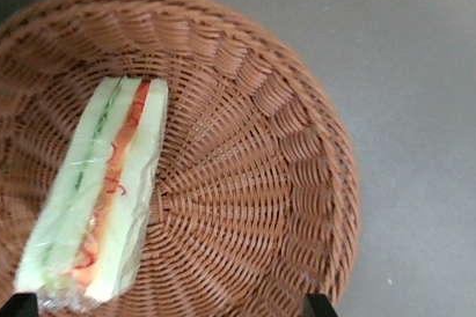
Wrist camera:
**Question:** Seen from the camera, to align the gripper with the sandwich at 99,198, should I move the gripper left or right?
**Answer:** left

**Question:** Were the sandwich at 99,198 exchanged with an item placed at the very middle of the picture, in which direction, left or right, would the item be carried?
**Answer:** left

